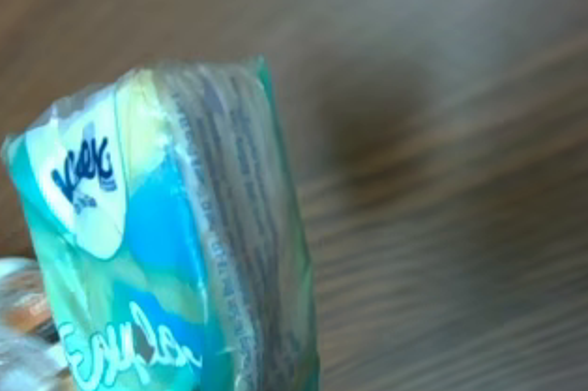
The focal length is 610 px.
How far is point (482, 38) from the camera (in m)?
0.20
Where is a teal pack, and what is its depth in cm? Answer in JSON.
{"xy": [148, 169], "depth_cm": 8.0}
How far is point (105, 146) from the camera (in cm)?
8.5
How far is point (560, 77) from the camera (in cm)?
19.5
